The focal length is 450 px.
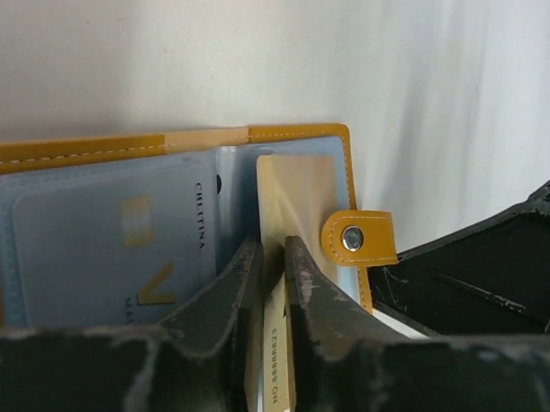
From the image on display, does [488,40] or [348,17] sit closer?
[348,17]

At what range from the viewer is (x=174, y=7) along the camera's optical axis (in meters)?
0.12

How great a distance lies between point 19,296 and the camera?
9.1 cm

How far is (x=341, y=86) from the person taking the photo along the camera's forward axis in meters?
0.19

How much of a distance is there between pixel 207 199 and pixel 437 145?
184 mm

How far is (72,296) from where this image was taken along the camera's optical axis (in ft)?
0.32

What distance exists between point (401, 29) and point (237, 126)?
124 millimetres

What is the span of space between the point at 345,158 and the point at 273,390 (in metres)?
0.10

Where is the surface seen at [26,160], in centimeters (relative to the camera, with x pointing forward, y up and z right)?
(9.6, 1.0, -5.3)

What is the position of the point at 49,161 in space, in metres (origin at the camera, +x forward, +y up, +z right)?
(0.099, 0.010, -0.050)

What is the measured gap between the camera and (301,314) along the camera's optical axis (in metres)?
0.08

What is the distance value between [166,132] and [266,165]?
0.110 ft

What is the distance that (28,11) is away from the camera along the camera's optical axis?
9.8cm

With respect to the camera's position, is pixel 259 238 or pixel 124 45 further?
pixel 259 238

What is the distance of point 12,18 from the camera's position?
95mm

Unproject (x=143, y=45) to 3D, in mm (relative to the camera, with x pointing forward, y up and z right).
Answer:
(119, 43, -35)

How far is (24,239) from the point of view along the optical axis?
0.09 meters

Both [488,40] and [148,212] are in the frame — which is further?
[488,40]

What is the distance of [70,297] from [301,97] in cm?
10.8

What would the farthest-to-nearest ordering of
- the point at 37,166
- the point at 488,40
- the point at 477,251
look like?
the point at 488,40, the point at 477,251, the point at 37,166

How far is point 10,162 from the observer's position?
0.09 meters

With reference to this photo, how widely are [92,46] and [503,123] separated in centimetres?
34.5

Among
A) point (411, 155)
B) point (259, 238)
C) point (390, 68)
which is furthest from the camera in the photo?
point (411, 155)
